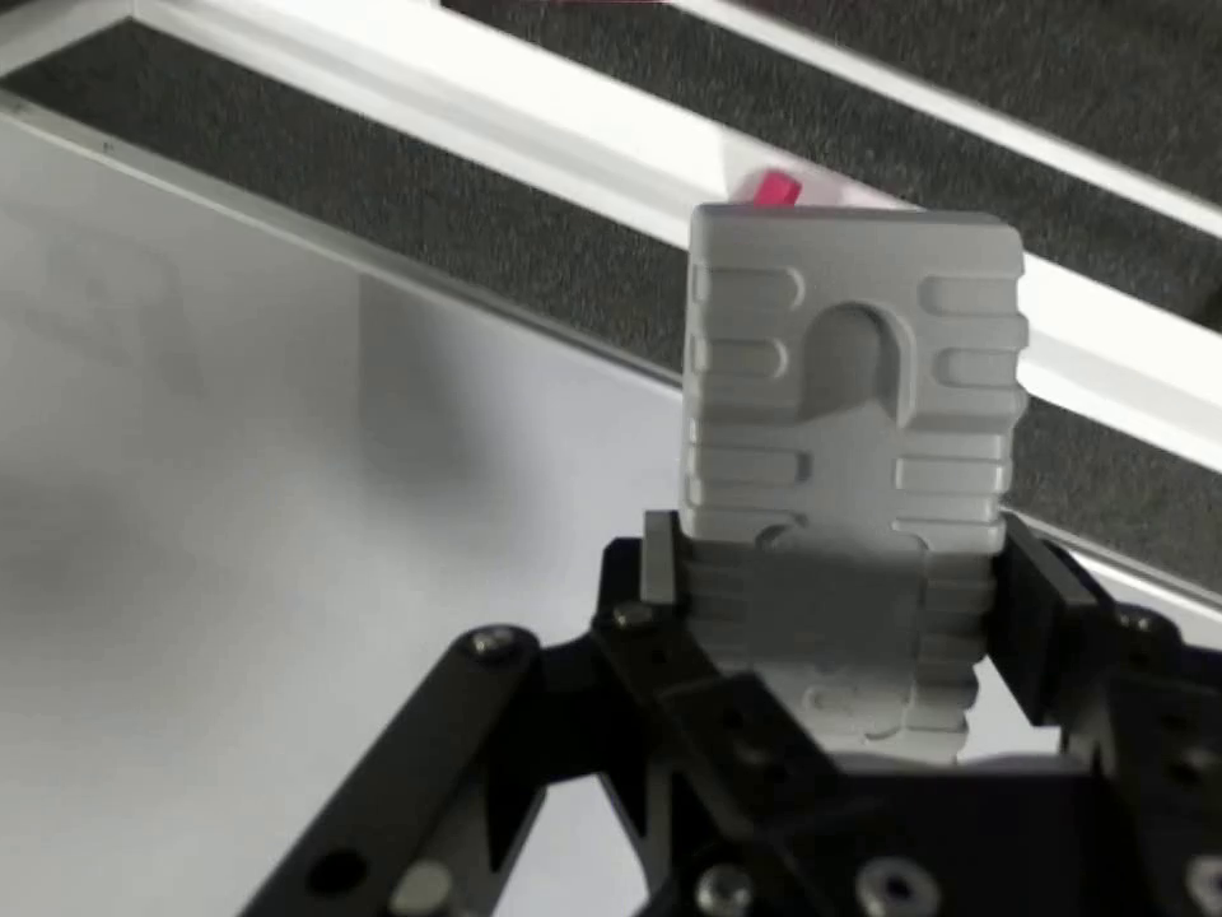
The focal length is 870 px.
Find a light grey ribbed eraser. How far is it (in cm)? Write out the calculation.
Position in the image: (856, 399)
Endpoints: (683, 477), (1006, 490)
Size in pixels = sqrt((1006 - 683)^2 + (490 - 477)^2) = 323 px
Physical size ≈ 5.5 cm
Distance = focal length * physical size / size in pixels = 870 * 5.5 / 323 = 14.8 cm
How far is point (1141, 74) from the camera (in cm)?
115.8
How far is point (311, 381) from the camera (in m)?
0.499
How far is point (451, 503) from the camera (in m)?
0.484
